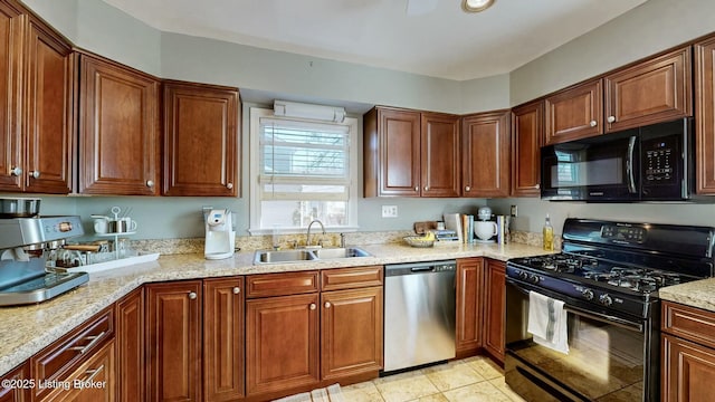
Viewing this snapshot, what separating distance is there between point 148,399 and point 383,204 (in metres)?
2.21

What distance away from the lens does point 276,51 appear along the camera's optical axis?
229 centimetres

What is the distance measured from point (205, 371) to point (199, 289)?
0.51 meters

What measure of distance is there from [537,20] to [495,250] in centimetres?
170

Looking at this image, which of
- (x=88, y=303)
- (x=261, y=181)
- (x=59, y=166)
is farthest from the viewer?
(x=261, y=181)

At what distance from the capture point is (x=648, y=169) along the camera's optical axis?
1.67 m

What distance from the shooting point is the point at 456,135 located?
280 centimetres

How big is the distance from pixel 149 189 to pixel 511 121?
2954 mm

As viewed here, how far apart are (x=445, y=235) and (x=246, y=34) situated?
2.32m

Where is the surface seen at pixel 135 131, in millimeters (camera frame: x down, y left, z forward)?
(-455, 1446, 1920)

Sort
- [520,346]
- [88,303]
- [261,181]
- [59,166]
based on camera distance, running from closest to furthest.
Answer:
1. [88,303]
2. [59,166]
3. [520,346]
4. [261,181]

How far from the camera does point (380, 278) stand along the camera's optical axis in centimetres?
218

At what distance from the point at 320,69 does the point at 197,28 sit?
892 millimetres

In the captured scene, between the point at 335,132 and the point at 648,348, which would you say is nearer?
the point at 648,348

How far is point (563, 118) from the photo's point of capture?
2223 millimetres

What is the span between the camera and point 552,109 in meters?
2.31

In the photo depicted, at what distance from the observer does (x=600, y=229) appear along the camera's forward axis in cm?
216

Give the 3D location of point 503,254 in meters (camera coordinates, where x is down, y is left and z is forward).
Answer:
(0.42, -1.15, 2.32)

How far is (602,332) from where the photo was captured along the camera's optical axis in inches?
60.9

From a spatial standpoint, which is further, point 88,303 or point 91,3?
point 91,3

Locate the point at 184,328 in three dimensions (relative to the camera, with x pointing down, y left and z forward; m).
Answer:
(0.77, 1.04, 1.78)

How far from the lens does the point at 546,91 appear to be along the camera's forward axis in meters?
2.38

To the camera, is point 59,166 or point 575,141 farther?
point 575,141
